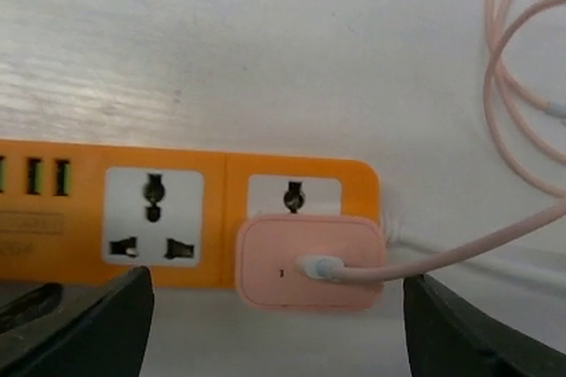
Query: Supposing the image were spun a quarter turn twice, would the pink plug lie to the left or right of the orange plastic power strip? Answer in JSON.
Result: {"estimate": "left"}
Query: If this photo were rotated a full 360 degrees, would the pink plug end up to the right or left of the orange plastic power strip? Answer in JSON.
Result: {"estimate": "right"}
